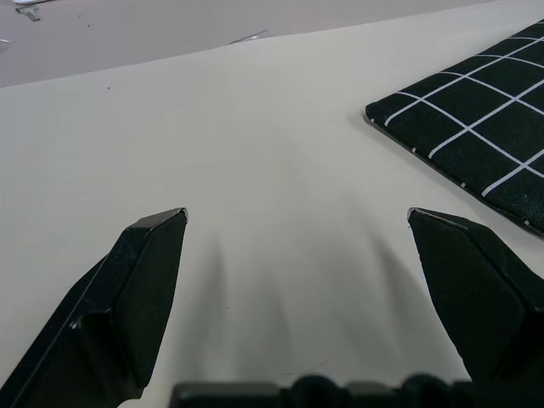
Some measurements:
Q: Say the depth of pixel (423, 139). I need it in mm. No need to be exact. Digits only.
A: 194
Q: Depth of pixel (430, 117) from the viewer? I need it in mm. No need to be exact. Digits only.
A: 203
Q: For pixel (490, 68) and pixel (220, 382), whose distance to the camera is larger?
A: pixel (490, 68)
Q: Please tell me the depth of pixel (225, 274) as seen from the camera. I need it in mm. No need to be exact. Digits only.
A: 151
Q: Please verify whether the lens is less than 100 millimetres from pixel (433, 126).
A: no
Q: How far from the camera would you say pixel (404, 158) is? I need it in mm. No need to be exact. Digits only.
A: 197
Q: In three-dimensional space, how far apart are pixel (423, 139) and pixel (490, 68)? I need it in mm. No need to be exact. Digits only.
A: 90
